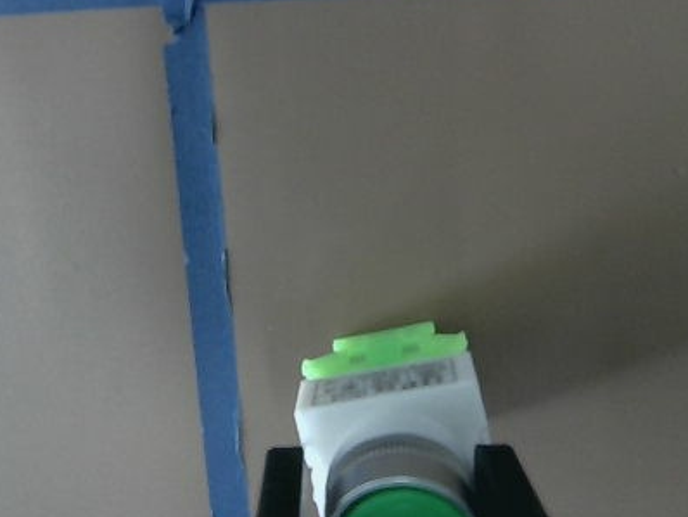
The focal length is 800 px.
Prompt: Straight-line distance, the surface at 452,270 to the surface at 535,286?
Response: 2 cm

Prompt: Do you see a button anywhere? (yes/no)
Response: yes

